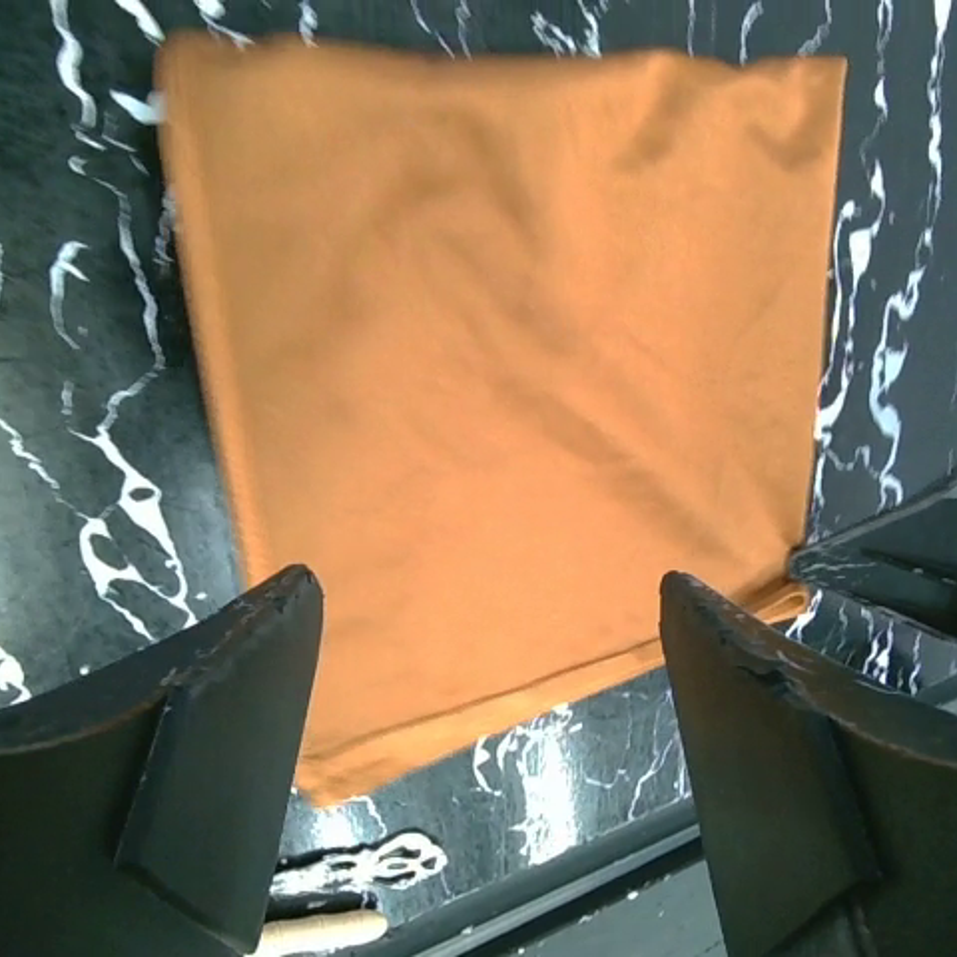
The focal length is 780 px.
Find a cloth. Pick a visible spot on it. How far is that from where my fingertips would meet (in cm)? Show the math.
Where the fingertips would meet: at (495, 587), depth ≈ 14.9 cm
Cloth: at (509, 294), depth ≈ 26.6 cm
Forward = object depth - fingertip depth = 26.6 - 14.9 = 11.7 cm
Right of the fingertips ≈ 0.3 cm
Down from the fingertips ≈ -8.5 cm
Total distance = sqrt(forward^2 + right^2 + down^2) = sqrt(11.7^2 + 0.3^2 + (-8.5)^2) = 14.5 cm
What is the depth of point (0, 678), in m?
0.222
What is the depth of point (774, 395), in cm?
33.4
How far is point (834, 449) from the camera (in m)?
0.365
